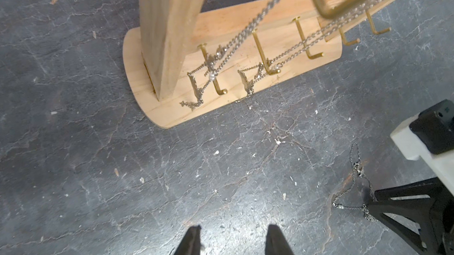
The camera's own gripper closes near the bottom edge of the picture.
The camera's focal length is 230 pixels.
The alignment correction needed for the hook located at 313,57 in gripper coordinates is 9.3 cm right and 2.7 cm up.
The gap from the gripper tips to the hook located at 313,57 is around 21.8 cm.
